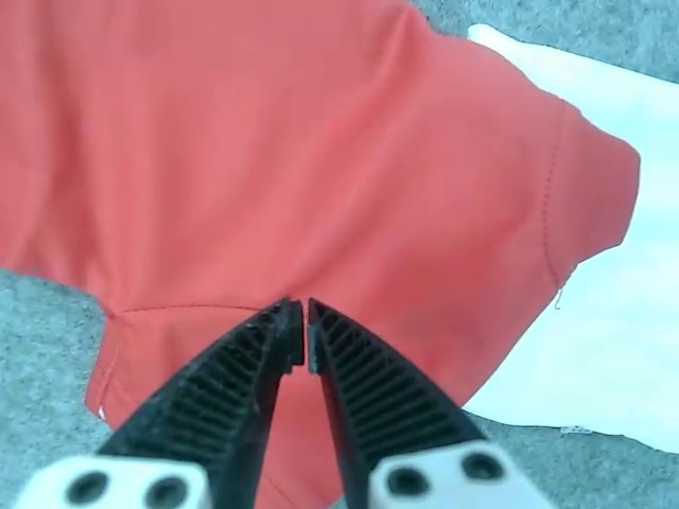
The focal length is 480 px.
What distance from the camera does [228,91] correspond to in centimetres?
18.2

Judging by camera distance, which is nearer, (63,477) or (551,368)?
(63,477)

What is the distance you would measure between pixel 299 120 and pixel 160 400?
0.406 ft

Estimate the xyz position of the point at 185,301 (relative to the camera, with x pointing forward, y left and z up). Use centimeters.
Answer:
(18.9, 5.8, -2.0)

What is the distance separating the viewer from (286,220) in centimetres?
18.6

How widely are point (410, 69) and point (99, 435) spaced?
0.191 meters

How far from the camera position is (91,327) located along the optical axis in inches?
7.55

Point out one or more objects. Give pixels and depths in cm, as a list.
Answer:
- red cloth (265,160): 18.6 cm

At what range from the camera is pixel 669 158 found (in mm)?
187

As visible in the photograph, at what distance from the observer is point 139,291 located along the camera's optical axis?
18.9 cm

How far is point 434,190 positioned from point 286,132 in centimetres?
6.1

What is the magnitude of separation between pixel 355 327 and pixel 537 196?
9.5cm

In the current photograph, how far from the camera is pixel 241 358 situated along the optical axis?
0.353 feet

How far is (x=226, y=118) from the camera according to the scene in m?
0.184

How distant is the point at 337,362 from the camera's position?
0.107 m

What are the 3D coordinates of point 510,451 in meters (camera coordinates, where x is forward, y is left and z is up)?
(0.224, -0.082, -0.093)

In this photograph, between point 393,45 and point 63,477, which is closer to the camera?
point 63,477
